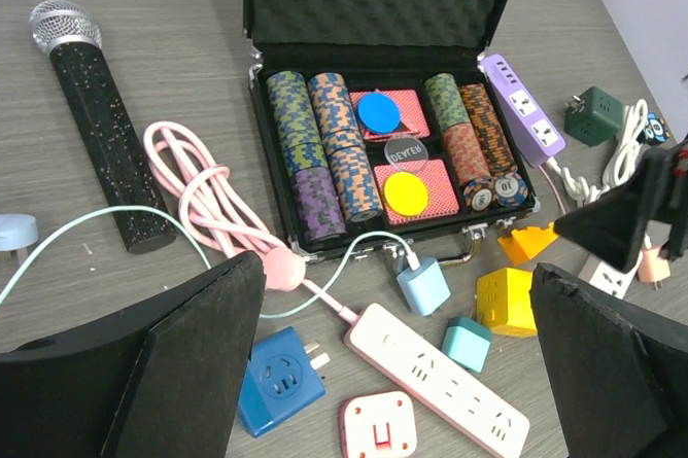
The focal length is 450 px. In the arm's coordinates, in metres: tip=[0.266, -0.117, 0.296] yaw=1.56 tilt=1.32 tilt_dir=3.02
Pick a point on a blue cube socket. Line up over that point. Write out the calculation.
Blue cube socket: at (283, 386)
Spot straight below the gripper: (283, 348)
Offset right in the image ≈ 0.003 m
Offset up in the image ≈ -0.027 m
Image right, in the arm's axes = (cos(yaw), sin(yaw)) = (cos(1.56), sin(1.56)) = (0.011, 1.000)
Image up, in the arm's axes = (-sin(yaw), cos(yaw)) = (-1.000, 0.011)
Move = offset right · image right + offset up · image up = 0.003 · (0.011, 1.000) + (-0.027) · (-1.000, 0.011) = (0.027, 0.003) m
Target = tip + move = (0.266, -0.117) + (0.027, 0.003) = (0.293, -0.114) m
Length of the move = √(0.027² + 0.003²) = 0.027 m
Lined up to begin with (within 0.02 m)? 0.027 ≥ 0.02, so no
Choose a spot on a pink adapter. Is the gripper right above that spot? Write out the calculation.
Pink adapter: at (378, 419)
Spot straight below the gripper: (283, 348)
Offset right in the image ≈ 0.095 m
Offset up in the image ≈ -0.051 m
Image right, in the arm's axes = (cos(yaw), sin(yaw)) = (cos(1.56), sin(1.56)) = (0.011, 1.000)
Image up, in the arm's axes = (-sin(yaw), cos(yaw)) = (-1.000, 0.011)
Move = offset right · image right + offset up · image up = 0.095 · (0.011, 1.000) + (-0.051) · (-1.000, 0.011) = (0.052, 0.094) m
Target = tip + move = (0.266, -0.117) + (0.052, 0.094) = (0.318, -0.023) m
Length of the move = √(0.052² + 0.094²) = 0.107 m
Lined up (within 0.02 m)? 0.107 ≥ 0.02, so no
